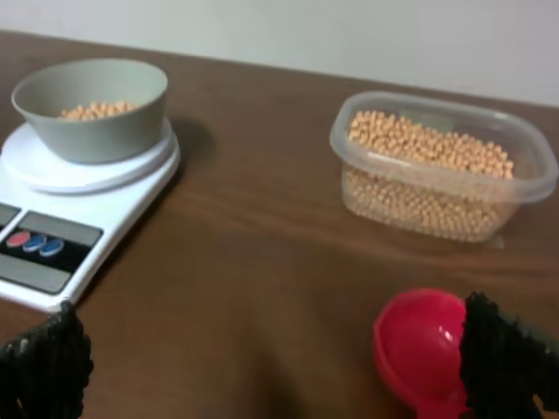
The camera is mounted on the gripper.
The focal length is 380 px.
The z-distance from the camera to the spot at pixel 274,91 is 0.52 m.
The z-distance from the camera to the spot at pixel 339,384 is 0.22 m.
The z-distance from the camera to the scale at 108,191 is 0.30 m.
